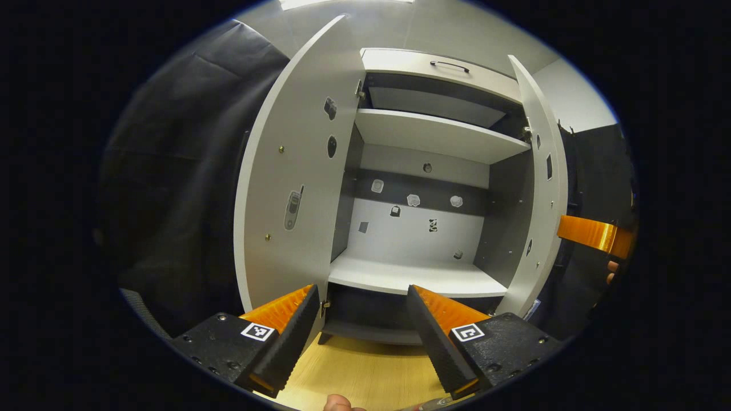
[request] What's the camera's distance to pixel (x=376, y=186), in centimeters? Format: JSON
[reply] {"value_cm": 60.8}
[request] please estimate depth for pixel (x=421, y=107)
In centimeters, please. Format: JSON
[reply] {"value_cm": 52.3}
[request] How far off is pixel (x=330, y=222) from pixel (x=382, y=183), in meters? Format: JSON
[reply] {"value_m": 0.326}
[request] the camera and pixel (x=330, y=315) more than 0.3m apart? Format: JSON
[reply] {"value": true}
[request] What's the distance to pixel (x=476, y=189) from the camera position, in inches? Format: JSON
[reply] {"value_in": 21.6}
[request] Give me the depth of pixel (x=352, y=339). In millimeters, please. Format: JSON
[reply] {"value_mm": 446}
